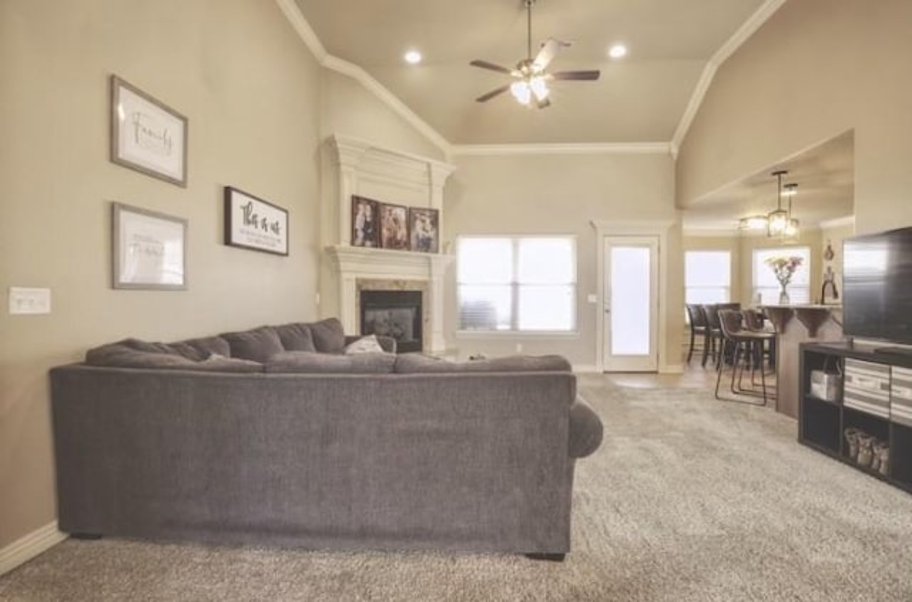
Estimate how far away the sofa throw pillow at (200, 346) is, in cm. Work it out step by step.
Edges: (171, 348), (228, 342)
Actual size ≈ 33.9 cm
Size in pixels = √((228 - 171)² + (348 - 342)²) = 57 px
Focal length ≈ 470 px
Distance = focal length × actual size / size in pixels = 470 × 33.9 / 57 = 279.5 cm
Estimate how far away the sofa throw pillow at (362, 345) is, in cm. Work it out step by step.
Edges: (344, 351), (385, 350)
Actual size ≈ 36.9 cm
Size in pixels = √((385 - 344)² + (351 - 350)²) = 41 px
Distance = focal length × actual size / size in pixels = 470 × 36.9 / 41 = 423.0 cm
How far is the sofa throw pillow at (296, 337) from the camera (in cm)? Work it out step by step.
Edges: (272, 327), (315, 351)
Actual size ≈ 41.2 cm
Size in pixels = √((315 - 272)² + (351 - 327)²) = 49 px
Distance = focal length × actual size / size in pixels = 470 × 41.2 / 49 = 395.2 cm
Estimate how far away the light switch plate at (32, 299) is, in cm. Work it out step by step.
Edges: (8, 300), (51, 300)
Actual size ≈ 17.9 cm
Size in pixels = 51 - 8 = 43 px
Distance = focal length × actual size / size in pixels = 470 × 17.9 / 43 = 195.7 cm
